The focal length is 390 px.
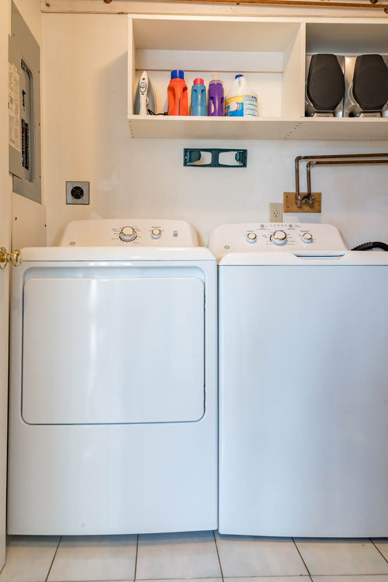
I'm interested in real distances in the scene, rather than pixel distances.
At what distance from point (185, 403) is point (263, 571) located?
0.54 metres

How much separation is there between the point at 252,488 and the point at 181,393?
0.38 m

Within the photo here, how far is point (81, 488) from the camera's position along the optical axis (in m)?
1.22

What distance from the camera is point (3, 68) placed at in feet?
3.79

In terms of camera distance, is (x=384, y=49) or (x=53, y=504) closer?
(x=53, y=504)

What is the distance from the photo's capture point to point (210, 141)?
1.85 meters

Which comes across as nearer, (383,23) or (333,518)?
(333,518)

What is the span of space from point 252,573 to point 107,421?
0.62m

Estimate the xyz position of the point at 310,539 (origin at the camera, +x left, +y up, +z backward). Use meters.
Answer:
(-0.39, -0.83, -1.30)

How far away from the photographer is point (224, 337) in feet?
4.03

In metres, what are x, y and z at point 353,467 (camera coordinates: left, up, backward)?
(-0.51, -0.56, -1.24)

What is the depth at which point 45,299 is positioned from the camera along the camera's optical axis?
3.95 feet

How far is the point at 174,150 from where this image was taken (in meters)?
1.85

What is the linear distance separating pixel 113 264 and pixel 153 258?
125mm

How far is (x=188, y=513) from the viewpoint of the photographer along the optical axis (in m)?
1.24

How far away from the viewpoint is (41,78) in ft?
5.79

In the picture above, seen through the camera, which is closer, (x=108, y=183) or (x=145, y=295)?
(x=145, y=295)

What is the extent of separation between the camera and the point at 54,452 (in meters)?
1.21

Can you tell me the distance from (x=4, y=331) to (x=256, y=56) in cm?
165

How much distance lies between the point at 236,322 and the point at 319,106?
1045mm

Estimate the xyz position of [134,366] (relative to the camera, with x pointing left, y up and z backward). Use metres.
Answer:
(0.19, -0.24, -1.22)
